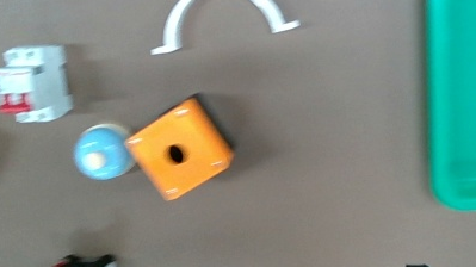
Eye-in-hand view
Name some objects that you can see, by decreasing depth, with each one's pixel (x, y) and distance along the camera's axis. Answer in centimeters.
blue round button: [100, 153]; 49.1 cm
orange box: [184, 149]; 46.4 cm

